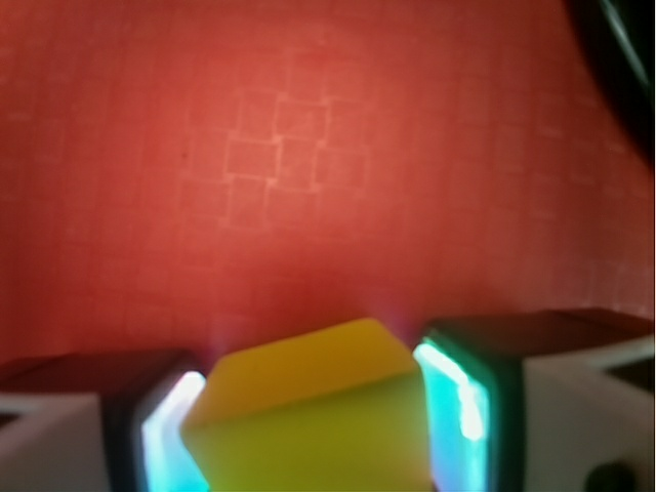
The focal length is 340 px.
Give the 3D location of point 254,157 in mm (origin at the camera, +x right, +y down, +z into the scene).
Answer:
(-12, -20, 73)

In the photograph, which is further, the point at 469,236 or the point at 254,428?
the point at 469,236

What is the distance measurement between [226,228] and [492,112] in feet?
0.217

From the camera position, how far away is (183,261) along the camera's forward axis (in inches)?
2.87

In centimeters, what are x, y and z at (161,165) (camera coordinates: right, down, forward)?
(-3.2, -1.8, 7.2)

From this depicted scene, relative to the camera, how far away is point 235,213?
0.240 ft

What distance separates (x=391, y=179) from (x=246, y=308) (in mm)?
43

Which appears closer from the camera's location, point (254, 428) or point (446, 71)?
point (254, 428)

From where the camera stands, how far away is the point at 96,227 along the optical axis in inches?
2.82

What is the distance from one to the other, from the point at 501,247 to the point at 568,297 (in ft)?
0.071

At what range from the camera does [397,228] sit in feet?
0.246

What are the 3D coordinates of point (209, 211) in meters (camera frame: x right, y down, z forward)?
(-0.022, -0.008, 0.073)

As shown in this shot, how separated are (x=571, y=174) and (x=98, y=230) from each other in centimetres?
11.0

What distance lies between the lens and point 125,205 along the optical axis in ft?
0.236

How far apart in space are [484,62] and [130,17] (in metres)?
0.081

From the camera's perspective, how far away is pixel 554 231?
0.252 ft

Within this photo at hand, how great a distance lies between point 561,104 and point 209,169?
84 mm

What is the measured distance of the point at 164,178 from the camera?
0.072 m

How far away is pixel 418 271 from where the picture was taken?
2.97 inches

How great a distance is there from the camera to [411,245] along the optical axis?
0.075m
